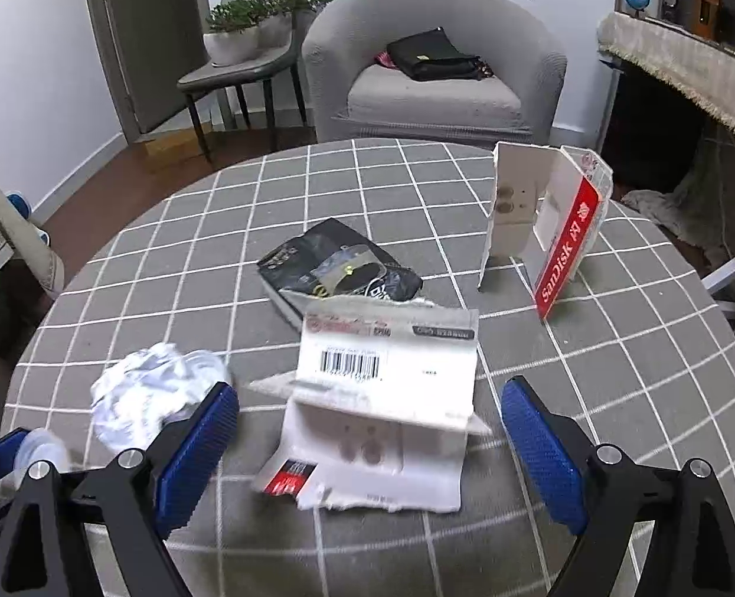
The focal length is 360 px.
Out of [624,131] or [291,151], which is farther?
[624,131]

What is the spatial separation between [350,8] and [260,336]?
1193mm

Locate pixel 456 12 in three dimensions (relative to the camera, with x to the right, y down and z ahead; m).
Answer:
(0.325, -1.036, 0.989)

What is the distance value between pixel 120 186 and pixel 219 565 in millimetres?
1890

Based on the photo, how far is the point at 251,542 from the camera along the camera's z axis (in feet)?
0.37

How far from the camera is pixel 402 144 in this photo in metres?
0.31

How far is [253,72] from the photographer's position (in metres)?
1.00

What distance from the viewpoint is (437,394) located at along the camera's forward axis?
0.449 feet

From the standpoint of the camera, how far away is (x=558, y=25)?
0.99 m

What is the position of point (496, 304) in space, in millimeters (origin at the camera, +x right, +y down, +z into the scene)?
(69, 4, 186)

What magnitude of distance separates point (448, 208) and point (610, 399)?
0.16 m

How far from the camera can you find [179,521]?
0.213 feet

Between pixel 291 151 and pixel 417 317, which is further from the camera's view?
pixel 291 151

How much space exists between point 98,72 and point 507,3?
2.22 m

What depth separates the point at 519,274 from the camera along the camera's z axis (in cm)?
19.9

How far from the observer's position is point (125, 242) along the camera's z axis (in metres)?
0.24

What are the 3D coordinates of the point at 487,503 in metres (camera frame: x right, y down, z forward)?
(0.047, 0.081, 0.121)

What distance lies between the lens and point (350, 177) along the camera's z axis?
0.27 metres

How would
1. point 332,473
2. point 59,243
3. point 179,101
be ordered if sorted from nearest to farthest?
point 332,473 → point 59,243 → point 179,101

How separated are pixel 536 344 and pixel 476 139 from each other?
89.5 cm

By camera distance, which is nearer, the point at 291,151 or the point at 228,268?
the point at 228,268

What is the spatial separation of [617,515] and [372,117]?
100.8 centimetres

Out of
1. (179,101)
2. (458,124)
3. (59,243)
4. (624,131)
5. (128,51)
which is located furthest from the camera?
(179,101)
